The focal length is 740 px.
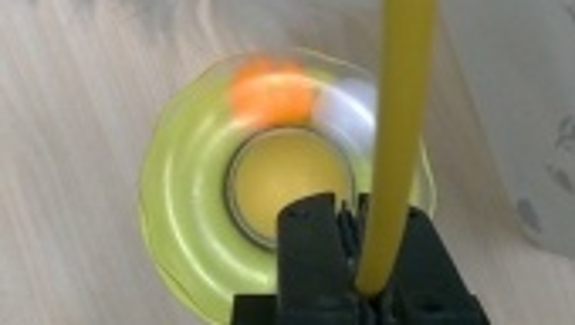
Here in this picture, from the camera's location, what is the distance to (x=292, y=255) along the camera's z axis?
0.328 feet

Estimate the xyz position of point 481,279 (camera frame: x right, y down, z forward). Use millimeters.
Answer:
(100, 60, 376)

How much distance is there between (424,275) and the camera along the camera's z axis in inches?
3.52

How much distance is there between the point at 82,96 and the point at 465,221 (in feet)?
0.661

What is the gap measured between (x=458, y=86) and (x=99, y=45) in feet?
0.587

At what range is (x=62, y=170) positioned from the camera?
364 millimetres

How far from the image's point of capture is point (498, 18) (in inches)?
11.82

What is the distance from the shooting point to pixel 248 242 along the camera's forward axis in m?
0.177

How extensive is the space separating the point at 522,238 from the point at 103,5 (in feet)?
0.789

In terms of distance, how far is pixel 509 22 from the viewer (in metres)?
0.292

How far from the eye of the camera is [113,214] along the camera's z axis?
1.200 feet

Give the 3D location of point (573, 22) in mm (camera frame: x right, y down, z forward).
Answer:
(94, -46, 244)

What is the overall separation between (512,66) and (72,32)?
0.207 metres

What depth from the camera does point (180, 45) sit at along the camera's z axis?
0.366 metres
